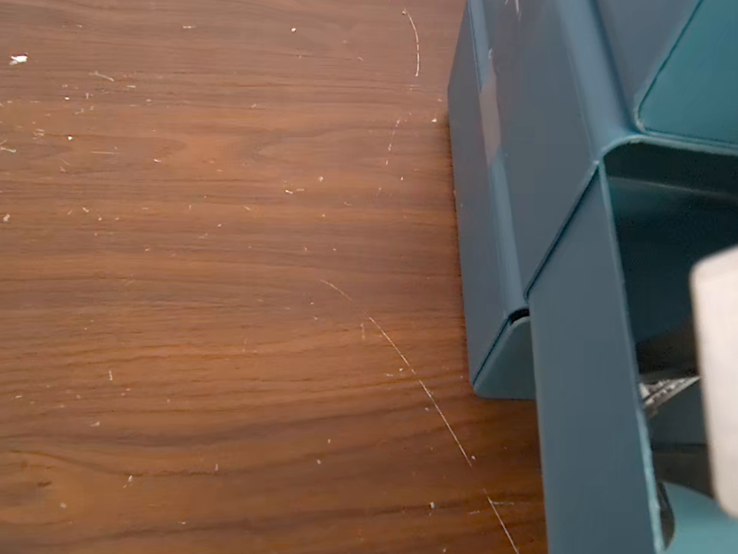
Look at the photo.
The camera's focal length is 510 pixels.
Input: Where along the depth axis is point 103,364, counting from the camera?
Output: 245 millimeters
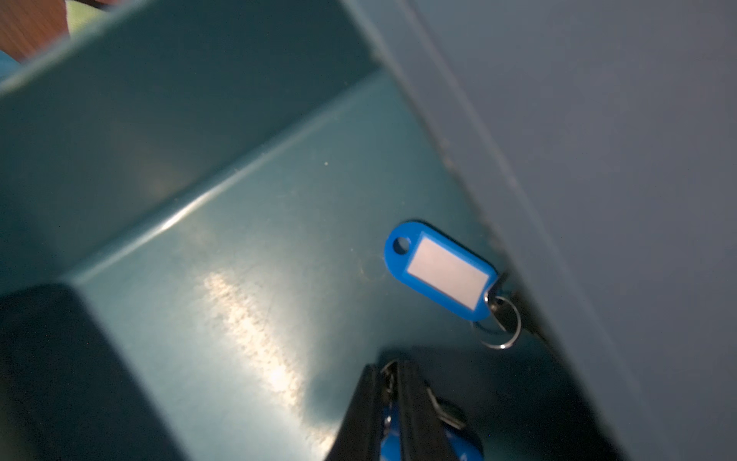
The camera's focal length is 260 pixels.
Input: Where along the depth axis is point 280,216, counting from the camera?
Output: 101 millimeters
